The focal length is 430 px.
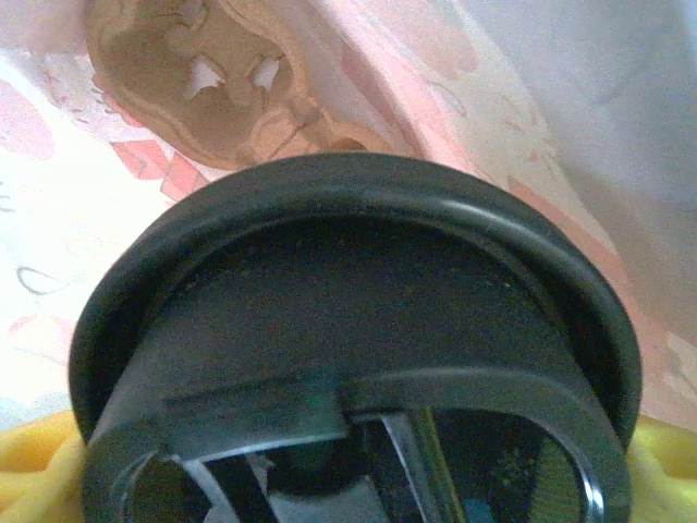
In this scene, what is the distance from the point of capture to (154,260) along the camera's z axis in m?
0.059

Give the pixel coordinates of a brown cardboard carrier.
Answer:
(219, 88)

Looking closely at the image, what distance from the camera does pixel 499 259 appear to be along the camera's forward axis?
63 mm

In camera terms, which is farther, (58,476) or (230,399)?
(58,476)

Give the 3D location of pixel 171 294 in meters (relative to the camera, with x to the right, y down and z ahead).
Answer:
(-0.027, 0.005, 0.065)

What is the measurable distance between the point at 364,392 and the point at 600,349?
4.5 centimetres

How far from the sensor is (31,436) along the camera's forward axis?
72mm

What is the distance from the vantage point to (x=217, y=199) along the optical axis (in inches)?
2.33

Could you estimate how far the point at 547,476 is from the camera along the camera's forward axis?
0.071 meters

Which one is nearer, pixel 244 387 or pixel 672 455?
pixel 244 387

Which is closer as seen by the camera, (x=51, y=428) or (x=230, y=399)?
(x=230, y=399)

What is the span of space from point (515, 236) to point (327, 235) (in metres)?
0.026

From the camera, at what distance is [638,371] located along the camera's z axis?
0.217 ft

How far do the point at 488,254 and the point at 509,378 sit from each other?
0.84 inches

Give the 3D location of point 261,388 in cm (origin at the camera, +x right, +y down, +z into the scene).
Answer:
(-0.9, 1.4, 4.6)

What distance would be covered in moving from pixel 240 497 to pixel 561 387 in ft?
0.155

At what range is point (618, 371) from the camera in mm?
67

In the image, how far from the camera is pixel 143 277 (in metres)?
0.061
